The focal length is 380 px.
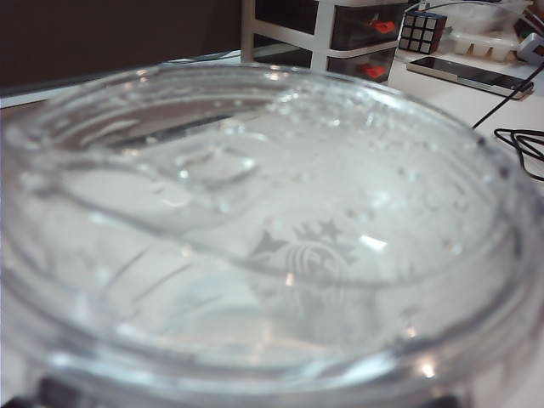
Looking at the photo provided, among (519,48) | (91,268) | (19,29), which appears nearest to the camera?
(91,268)

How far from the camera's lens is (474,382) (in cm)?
17.5

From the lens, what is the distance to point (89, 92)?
0.40 m

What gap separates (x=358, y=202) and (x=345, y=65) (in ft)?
0.69

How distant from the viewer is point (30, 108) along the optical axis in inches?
14.47

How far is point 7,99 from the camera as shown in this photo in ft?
1.24

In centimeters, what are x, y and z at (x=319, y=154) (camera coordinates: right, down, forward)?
(3.6, -4.6, 35.0)

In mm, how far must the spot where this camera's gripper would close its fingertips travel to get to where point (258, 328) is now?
99

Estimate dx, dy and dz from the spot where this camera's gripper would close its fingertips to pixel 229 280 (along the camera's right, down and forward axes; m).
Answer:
(-0.018, 0.005, 0.121)

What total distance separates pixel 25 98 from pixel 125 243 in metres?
0.26

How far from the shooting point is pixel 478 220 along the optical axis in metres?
0.28

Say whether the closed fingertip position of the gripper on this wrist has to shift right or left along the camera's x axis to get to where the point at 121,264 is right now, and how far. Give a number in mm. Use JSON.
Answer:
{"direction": "left", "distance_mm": 80}

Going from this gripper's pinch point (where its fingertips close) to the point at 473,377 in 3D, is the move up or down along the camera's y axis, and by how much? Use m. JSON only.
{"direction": "down", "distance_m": 0.041}

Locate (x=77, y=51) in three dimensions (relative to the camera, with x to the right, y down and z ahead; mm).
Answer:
(-201, -153, 386)

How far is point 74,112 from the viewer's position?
367 millimetres

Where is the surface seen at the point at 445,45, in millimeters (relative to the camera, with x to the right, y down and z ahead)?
(301, -288, 701)

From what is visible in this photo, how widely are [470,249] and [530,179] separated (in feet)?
0.41

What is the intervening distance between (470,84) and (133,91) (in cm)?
44.0

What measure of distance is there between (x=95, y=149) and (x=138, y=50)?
16.5cm

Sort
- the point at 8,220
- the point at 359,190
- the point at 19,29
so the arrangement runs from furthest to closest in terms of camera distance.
the point at 19,29 > the point at 359,190 > the point at 8,220

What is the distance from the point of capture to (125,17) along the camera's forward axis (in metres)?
0.40

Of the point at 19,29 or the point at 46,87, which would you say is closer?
the point at 19,29

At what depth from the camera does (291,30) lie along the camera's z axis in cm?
44.6

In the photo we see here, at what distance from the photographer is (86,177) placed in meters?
0.29

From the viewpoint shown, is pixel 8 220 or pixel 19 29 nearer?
pixel 8 220

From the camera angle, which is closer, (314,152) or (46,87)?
(314,152)

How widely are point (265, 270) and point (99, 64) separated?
1.051ft
